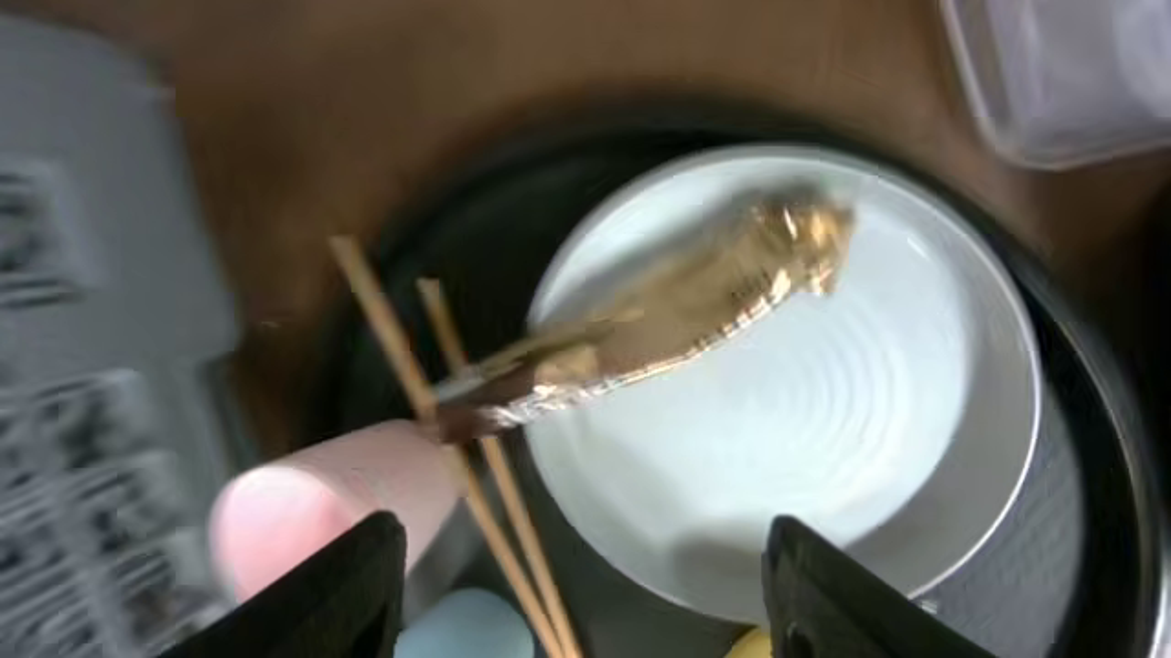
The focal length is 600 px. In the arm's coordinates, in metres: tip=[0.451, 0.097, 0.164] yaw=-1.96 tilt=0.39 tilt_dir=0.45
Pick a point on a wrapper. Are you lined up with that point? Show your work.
Wrapper: pixel (677, 311)
Where the gripper would land: (693, 355)
Error right in the picture: about -0.007 m
Error up in the picture: about 0.017 m
Picture right, in the arm's axes = (cos(yaw), sin(yaw)) = (cos(-1.96), sin(-1.96)) = (-0.379, -0.925)
Picture up, in the arm's axes = (-sin(yaw), cos(yaw)) = (0.925, -0.379)
Move = error right * picture right + error up * picture up = -0.007 * (-0.379, -0.925) + 0.017 * (0.925, -0.379) = (0.018, 0.000) m
New position = tip + move = (0.451, 0.097) + (0.018, 0.000) = (0.469, 0.097) m
Length of the move = sqrt(0.018^2 + 0.000^2) = 0.018 m
Lined up (within 0.02 m)? 0.018 < 0.02, so yes
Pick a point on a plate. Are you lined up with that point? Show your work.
Plate: pixel (805, 441)
Where the gripper would land: (693, 355)
Error right in the picture: about 0.046 m
Error up in the picture: about -0.038 m
Picture right, in the arm's axes = (cos(yaw), sin(yaw)) = (cos(-1.96), sin(-1.96)) = (-0.379, -0.925)
Picture up, in the arm's axes = (-sin(yaw), cos(yaw)) = (0.925, -0.379)
Move = error right * picture right + error up * picture up = 0.046 * (-0.379, -0.925) + (-0.038) * (0.925, -0.379) = (-0.053, -0.028) m
New position = tip + move = (0.451, 0.097) + (-0.053, -0.028) = (0.398, 0.069) m
Length of the move = sqrt((-0.053)^2 + (-0.028)^2) = 0.060 m
Lined up (within 0.02 m)? 0.060 >= 0.02, so no
